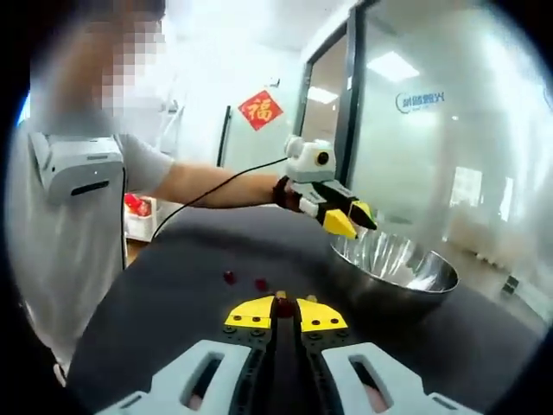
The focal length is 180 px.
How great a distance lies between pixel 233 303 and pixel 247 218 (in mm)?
379

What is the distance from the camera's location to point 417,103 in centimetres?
45.0

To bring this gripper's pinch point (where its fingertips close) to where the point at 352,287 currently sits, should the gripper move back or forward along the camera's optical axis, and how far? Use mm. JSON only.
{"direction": "forward", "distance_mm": 47}

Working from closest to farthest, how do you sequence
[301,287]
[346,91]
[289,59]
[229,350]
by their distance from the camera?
[229,350] < [301,287] < [346,91] < [289,59]

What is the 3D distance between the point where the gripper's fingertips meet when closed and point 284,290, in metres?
0.135

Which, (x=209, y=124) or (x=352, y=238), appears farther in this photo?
(x=209, y=124)

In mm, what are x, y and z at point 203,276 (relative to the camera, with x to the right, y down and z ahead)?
(-122, 96, 242)

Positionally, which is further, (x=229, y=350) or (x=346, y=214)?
(x=346, y=214)

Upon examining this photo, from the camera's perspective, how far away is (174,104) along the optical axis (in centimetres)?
145.3

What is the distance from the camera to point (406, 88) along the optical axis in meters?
0.483

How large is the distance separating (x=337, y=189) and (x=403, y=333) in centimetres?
24.8

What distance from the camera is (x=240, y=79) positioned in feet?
5.230

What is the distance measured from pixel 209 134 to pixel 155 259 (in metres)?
1.836

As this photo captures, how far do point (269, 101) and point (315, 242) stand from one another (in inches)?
69.62

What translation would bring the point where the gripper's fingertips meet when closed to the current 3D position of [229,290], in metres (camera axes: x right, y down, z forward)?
(-0.087, 0.053, 0.097)

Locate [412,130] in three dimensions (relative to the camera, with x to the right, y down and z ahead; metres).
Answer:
(0.469, -0.297, 0.502)

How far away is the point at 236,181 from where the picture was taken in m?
0.369

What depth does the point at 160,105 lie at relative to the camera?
1455 millimetres

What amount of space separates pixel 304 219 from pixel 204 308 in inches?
20.94

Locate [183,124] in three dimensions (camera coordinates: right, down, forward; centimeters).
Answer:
(-114.4, -99.2, 166.2)

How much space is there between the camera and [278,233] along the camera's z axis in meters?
0.482

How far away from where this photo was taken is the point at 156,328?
0.408 feet

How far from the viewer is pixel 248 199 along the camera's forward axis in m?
0.378

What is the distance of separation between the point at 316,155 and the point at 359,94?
2.770 ft

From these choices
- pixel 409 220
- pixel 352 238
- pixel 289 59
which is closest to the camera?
pixel 352 238

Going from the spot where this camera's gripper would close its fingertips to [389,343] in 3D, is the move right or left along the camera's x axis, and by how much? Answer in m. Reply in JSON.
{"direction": "right", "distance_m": 0.115}
